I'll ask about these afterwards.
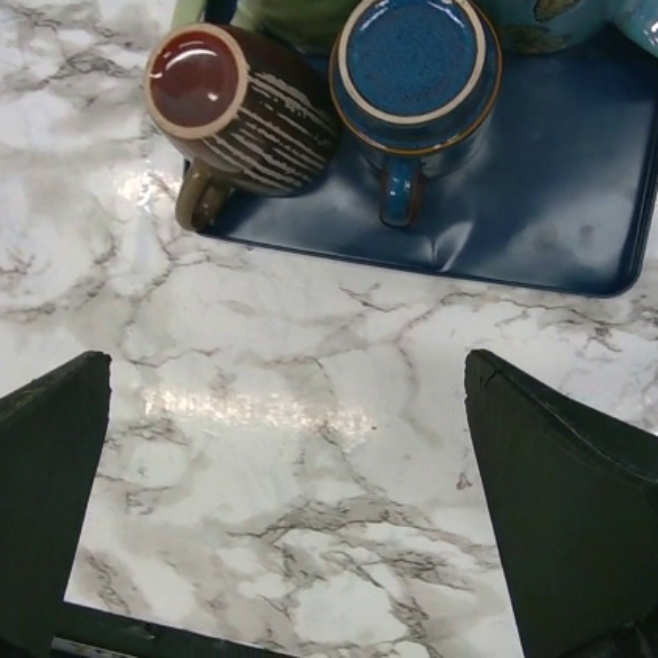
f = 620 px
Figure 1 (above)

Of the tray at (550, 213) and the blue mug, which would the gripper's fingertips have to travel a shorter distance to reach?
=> blue mug
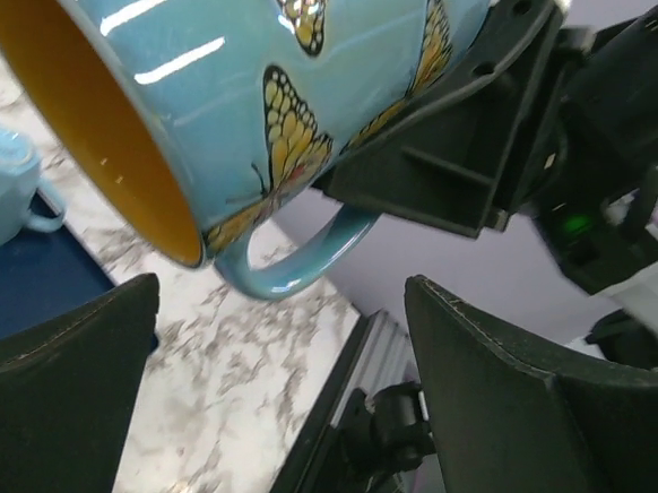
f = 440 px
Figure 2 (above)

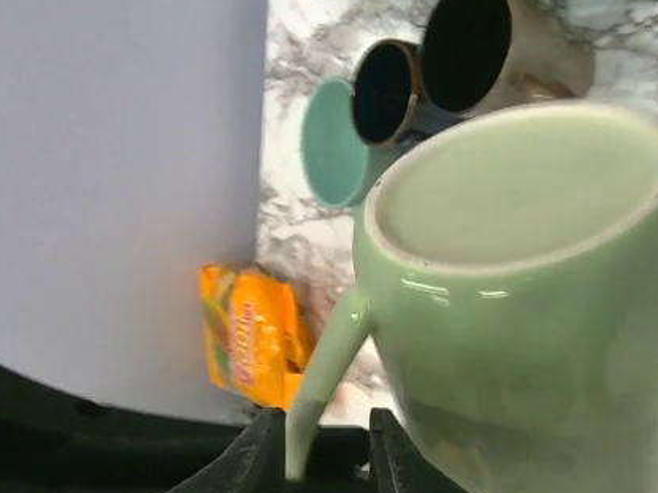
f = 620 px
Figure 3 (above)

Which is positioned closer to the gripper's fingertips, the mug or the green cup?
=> mug
